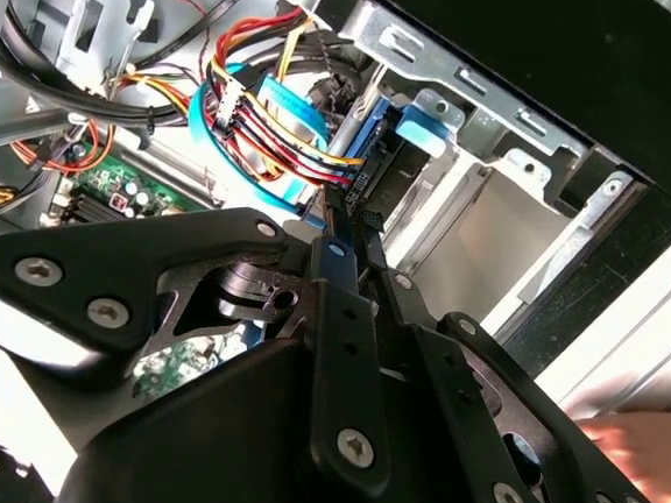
additional distance the point at (609,355) beyond the point at (61,84) = 0.151m
greater camera distance (the point at (89,347), the point at (536,338)) = the point at (536,338)
the point at (668,467) depth = 0.360m
the point at (59,26) depth estimate = 0.289m
